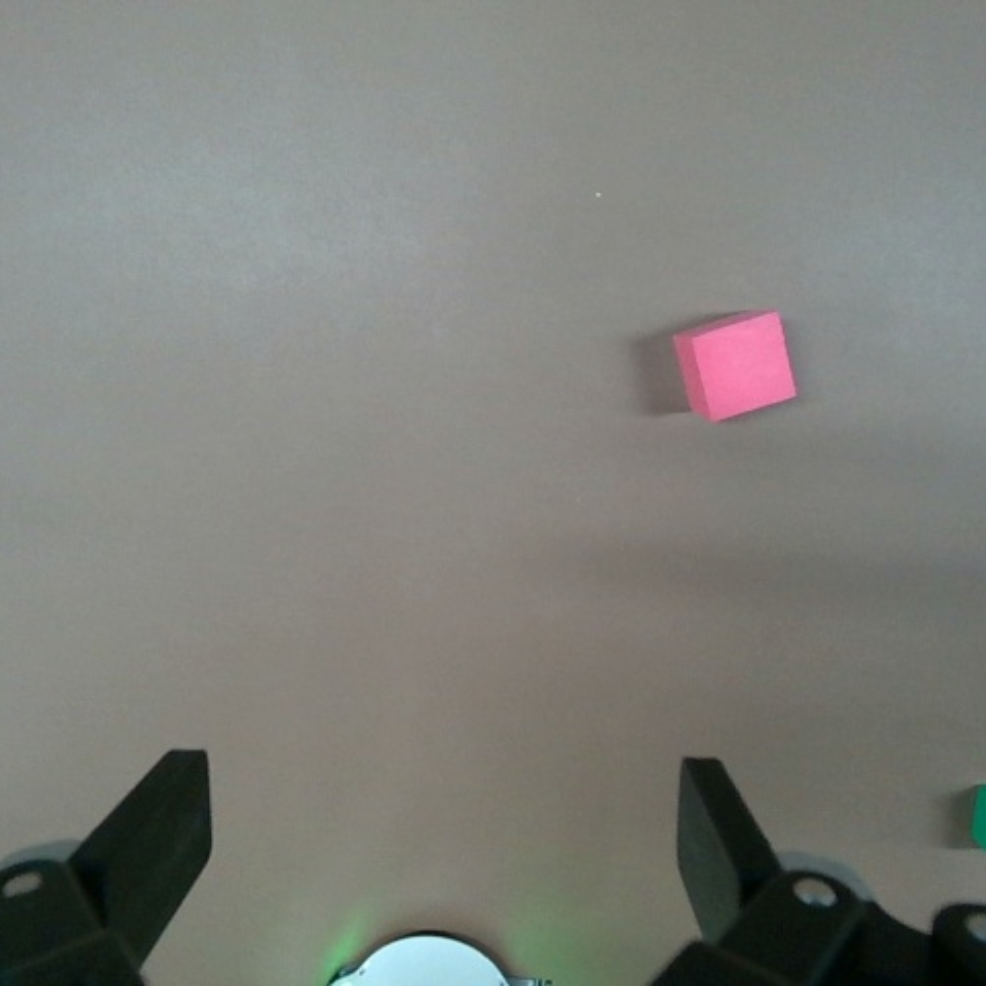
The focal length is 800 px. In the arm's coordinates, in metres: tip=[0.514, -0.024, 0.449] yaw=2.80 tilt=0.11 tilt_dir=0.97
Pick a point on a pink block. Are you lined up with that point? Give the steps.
Pink block: pixel (732, 358)
Where the gripper would land: (498, 469)
Error right in the picture ≈ 0.159 m
Error up in the picture ≈ 0.082 m
Picture right, in the arm's axes = (cos(yaw), sin(yaw)) = (cos(2.80), sin(2.80)) = (-0.942, 0.335)
Picture up, in the arm's axes = (-sin(yaw), cos(yaw)) = (-0.335, -0.942)
Move = error right · picture right + error up · picture up = 0.159 · (-0.942, 0.335) + 0.082 · (-0.335, -0.942) = (-0.177, -0.024) m
Target = tip + move = (0.514, -0.024) + (-0.177, -0.024) = (0.337, -0.048) m
Length of the move = √((-0.177)² + (-0.024)²) = 0.179 m
Lined up (within 0.02 m)? 0.179 ≥ 0.02, so no
